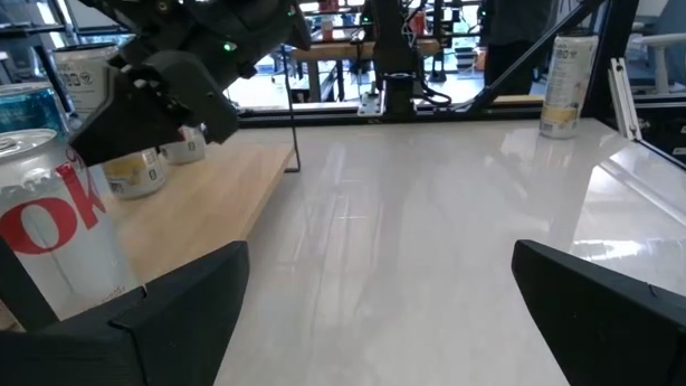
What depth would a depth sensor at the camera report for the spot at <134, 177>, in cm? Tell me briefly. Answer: I'd estimate 39.9 cm.
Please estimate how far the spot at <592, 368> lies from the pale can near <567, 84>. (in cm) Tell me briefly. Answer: Best guess: 62.9 cm.
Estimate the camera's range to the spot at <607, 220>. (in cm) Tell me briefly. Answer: Looks like 39.8 cm.
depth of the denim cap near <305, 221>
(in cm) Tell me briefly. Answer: This photo doesn't show any denim cap.
